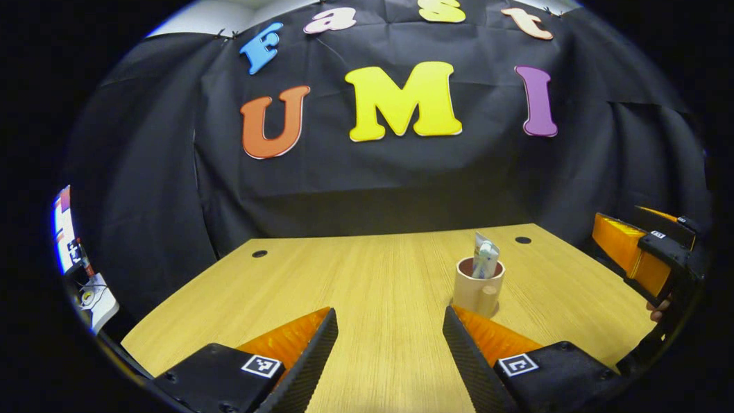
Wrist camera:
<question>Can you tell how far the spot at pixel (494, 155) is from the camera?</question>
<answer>49.3 centimeters</answer>
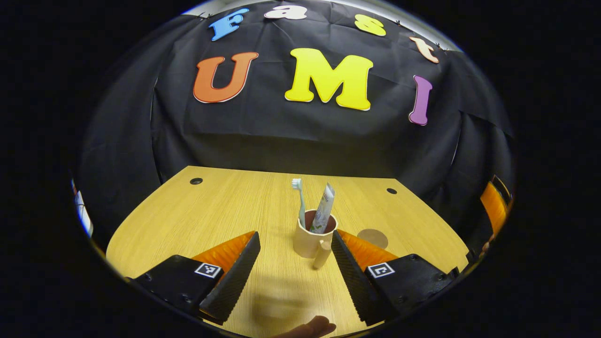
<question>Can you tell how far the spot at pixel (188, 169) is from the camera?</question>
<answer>54.9 centimeters</answer>
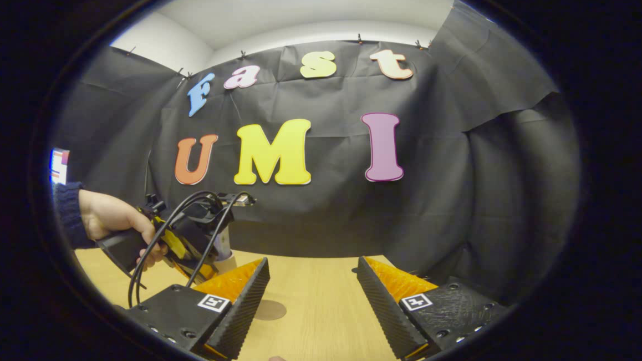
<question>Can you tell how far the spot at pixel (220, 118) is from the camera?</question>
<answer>82.5 centimeters</answer>
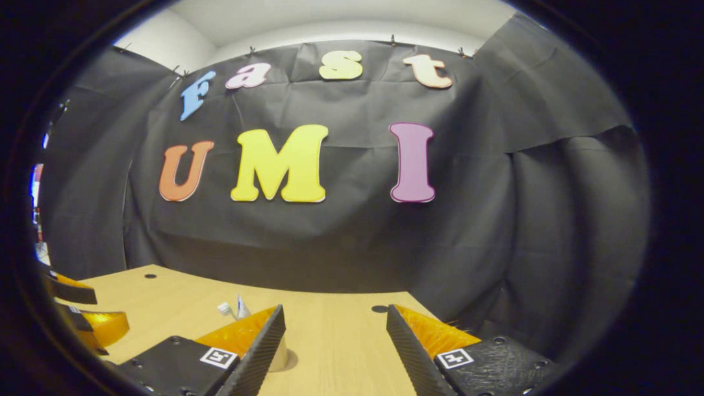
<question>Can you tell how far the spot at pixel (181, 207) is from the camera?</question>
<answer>65.1 centimeters</answer>
